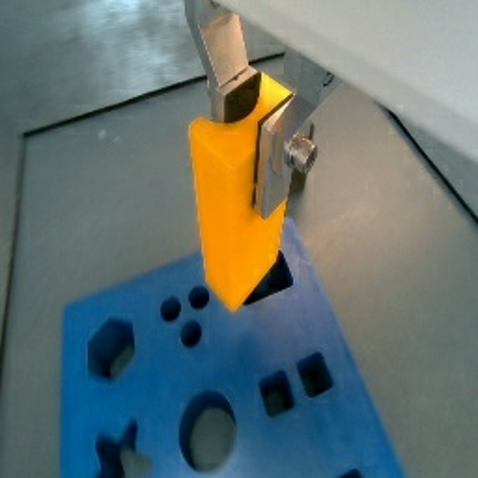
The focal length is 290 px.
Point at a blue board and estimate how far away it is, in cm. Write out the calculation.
Location: (142, 357)
Endpoints: (64, 349), (348, 349)
Size in pixels = 348 - 64 = 284 px
Actual size: about 23.7 cm
Depth = focal length * actual size / size in pixels = 290 * 23.7 / 284 = 24.2 cm
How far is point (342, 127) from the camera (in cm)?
42.7
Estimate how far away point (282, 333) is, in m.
0.24
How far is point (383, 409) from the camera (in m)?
0.26
